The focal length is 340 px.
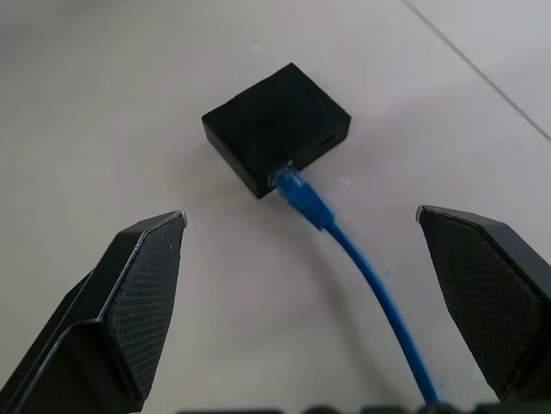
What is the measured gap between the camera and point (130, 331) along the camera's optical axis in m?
0.064

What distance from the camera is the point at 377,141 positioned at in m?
0.188

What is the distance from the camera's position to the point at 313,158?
0.593 feet

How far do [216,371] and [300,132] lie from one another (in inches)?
4.62

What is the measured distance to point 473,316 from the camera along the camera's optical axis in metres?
0.076

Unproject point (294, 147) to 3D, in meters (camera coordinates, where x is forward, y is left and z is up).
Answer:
(0.167, -0.012, 0.028)

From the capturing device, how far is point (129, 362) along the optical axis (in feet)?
0.209

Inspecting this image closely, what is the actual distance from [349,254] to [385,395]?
60mm

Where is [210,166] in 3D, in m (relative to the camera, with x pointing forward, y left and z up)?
(0.189, 0.034, 0.022)

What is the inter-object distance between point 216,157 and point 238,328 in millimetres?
92

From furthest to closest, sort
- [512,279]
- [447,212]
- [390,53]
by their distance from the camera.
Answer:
[390,53] → [447,212] → [512,279]

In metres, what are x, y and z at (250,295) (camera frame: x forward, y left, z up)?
(0.160, 0.010, -0.042)

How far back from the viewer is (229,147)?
6.72 inches

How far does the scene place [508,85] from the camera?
0.200 m

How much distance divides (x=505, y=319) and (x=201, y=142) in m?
0.167

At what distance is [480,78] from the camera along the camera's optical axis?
204 mm

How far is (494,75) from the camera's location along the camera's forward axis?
204 mm

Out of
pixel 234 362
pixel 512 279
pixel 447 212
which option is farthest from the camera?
pixel 234 362

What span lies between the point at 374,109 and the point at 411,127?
23mm

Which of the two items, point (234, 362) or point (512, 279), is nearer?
point (512, 279)

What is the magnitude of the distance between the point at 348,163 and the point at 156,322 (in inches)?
5.35

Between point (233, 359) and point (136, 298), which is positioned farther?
point (233, 359)

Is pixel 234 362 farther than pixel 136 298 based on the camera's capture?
Yes
